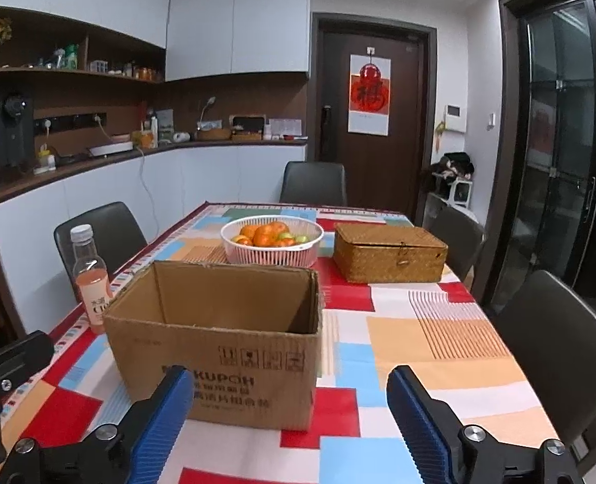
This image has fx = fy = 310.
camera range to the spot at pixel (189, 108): 87.3 inches
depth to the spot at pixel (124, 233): 39.4 inches
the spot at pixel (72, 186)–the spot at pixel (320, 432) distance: 50.4 inches
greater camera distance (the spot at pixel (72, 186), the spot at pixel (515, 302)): the spot at pixel (72, 186)
